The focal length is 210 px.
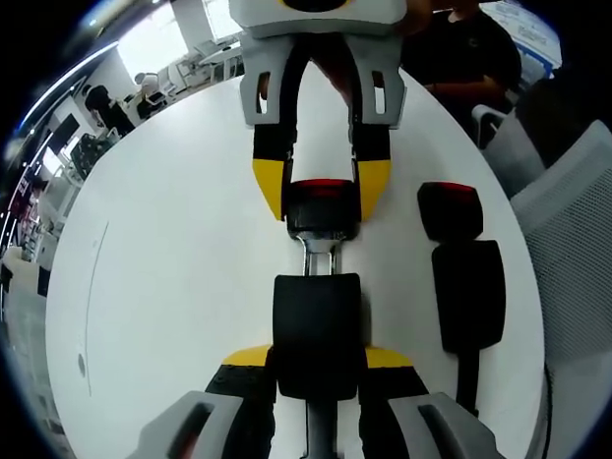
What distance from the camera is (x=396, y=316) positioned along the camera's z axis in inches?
4.96

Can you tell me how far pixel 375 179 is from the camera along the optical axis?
0.408 ft

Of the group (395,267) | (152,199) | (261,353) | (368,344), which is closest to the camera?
(261,353)

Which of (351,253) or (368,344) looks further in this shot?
(351,253)

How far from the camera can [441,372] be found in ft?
0.324

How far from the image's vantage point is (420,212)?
0.161 meters

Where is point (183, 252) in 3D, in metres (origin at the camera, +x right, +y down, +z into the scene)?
(-0.119, 0.020, 0.177)

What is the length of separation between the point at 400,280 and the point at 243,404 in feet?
0.423

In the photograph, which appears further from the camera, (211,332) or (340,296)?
(211,332)

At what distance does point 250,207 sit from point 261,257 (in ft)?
0.169

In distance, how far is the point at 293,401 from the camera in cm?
10.7

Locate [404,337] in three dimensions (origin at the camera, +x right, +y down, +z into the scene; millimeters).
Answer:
(68, 74, 118)

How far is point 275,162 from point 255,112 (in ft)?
0.119

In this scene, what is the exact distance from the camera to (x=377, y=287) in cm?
13.8

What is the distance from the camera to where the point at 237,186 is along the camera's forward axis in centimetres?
20.4

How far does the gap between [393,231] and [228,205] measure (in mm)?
152

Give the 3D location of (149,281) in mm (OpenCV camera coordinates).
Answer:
(-165, 50, 168)

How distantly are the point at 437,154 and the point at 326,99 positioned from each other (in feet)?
0.592

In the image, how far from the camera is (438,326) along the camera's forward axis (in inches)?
4.56

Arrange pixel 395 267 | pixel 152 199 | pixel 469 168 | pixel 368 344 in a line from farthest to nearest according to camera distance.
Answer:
pixel 152 199 > pixel 469 168 > pixel 395 267 > pixel 368 344

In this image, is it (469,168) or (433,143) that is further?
(433,143)

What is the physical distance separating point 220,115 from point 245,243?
0.266m

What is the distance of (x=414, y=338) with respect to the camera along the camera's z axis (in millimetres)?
116
